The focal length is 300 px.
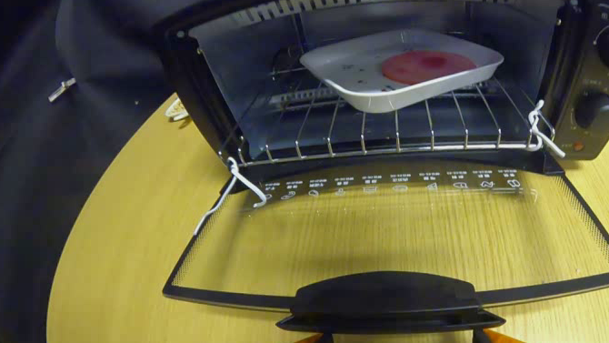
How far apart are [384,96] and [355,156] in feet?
0.18

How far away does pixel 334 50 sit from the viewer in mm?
264

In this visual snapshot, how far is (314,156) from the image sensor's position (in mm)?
224

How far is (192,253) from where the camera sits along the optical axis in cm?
23.8

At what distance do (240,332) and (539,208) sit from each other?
0.819 feet

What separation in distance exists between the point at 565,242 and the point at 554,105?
12.1 centimetres

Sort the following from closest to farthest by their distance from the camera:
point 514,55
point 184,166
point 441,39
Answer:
point 514,55
point 441,39
point 184,166

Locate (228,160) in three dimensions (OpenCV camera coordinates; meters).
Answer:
(-0.062, -0.011, 0.237)

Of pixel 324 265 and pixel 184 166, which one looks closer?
pixel 324 265

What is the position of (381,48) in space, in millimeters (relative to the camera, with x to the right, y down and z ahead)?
(64, -141, 266)

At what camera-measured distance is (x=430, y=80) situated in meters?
0.20

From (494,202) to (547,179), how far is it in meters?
0.06

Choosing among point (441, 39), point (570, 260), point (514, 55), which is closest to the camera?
point (570, 260)

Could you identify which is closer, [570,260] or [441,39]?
[570,260]

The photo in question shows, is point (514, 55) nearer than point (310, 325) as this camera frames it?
No

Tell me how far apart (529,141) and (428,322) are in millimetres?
148

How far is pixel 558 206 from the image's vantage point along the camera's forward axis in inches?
6.65

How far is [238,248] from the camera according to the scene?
231 millimetres

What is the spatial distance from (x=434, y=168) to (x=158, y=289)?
10.77 inches

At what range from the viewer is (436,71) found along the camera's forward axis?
207mm

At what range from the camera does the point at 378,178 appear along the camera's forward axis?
24.4 cm

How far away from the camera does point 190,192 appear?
0.31 meters

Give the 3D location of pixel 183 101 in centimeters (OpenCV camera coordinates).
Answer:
(-9.9, -6.4, 21.5)
